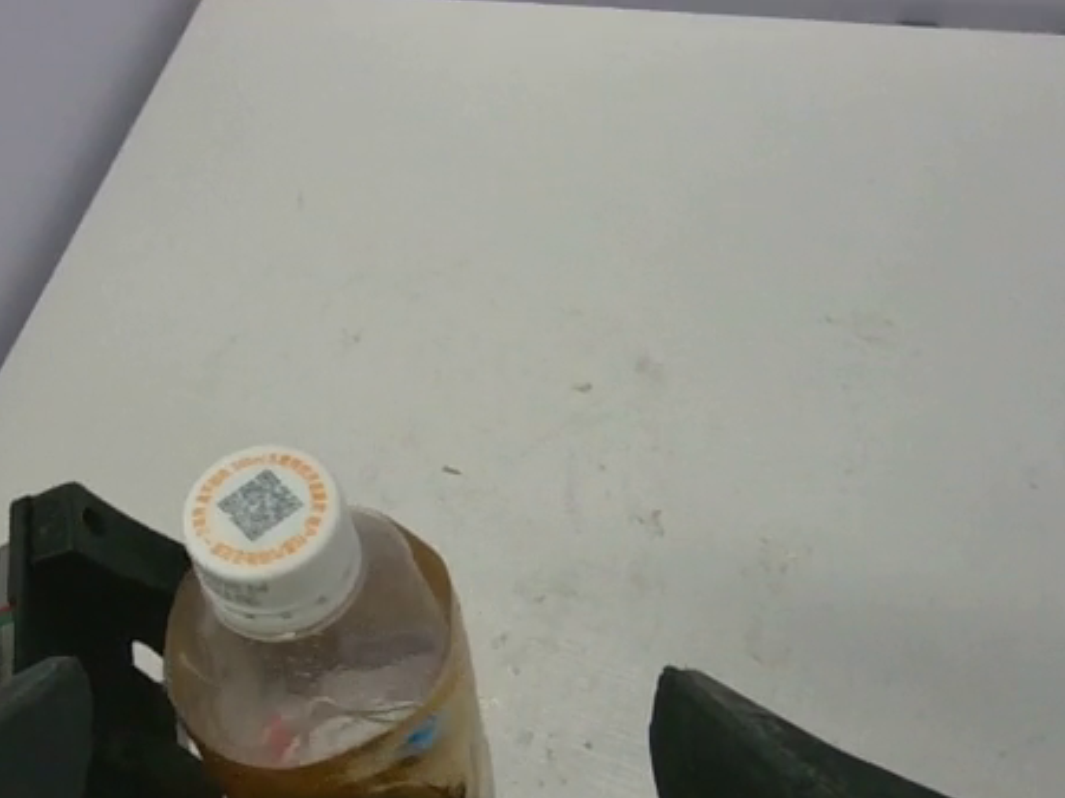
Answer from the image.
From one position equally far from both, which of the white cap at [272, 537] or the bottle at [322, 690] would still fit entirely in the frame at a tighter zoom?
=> the white cap
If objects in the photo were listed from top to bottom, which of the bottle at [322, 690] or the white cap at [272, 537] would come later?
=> the bottle
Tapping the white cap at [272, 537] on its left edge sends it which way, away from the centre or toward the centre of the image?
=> toward the centre
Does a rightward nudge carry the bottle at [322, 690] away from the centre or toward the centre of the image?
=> toward the centre
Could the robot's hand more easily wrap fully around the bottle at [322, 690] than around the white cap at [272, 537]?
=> no
